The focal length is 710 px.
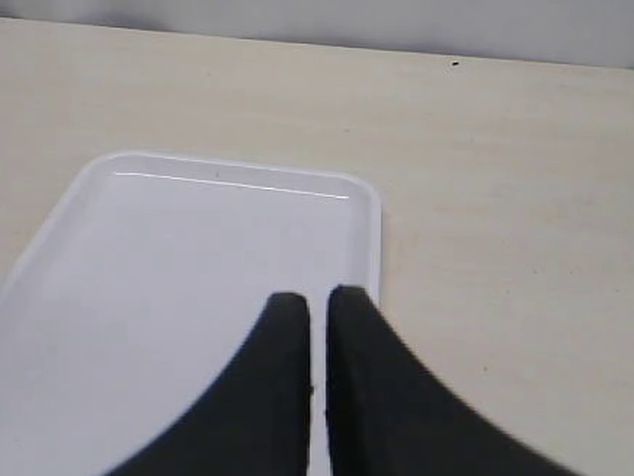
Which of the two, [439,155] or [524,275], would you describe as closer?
[524,275]

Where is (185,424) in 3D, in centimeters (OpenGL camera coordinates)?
(-1.4, -1.9, -7.6)

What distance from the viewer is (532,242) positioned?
473mm

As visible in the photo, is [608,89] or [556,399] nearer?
[556,399]

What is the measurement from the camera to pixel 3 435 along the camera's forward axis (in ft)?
1.087

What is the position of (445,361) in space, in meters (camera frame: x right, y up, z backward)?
(0.067, -0.064, -0.387)

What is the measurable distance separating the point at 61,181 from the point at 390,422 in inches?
18.00

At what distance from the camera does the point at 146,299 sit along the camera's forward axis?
405mm

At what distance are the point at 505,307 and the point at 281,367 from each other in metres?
0.354

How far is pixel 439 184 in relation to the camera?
51.8cm

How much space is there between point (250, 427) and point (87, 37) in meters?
0.681

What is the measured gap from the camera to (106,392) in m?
0.354

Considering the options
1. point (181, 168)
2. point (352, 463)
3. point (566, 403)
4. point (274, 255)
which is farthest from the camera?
point (181, 168)

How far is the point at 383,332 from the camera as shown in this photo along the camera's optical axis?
10.0 cm

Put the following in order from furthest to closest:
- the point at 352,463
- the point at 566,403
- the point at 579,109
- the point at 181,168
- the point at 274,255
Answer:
the point at 579,109 > the point at 181,168 > the point at 274,255 > the point at 566,403 > the point at 352,463

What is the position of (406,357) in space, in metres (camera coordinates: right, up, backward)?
(0.011, -0.015, -0.093)

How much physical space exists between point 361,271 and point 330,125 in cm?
18.4

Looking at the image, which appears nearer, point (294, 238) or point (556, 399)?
point (556, 399)

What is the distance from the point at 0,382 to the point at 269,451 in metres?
0.325

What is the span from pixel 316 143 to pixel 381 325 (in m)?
0.458

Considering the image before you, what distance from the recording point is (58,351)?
14.64 inches

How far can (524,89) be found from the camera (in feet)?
2.135

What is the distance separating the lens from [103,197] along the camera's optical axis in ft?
1.563
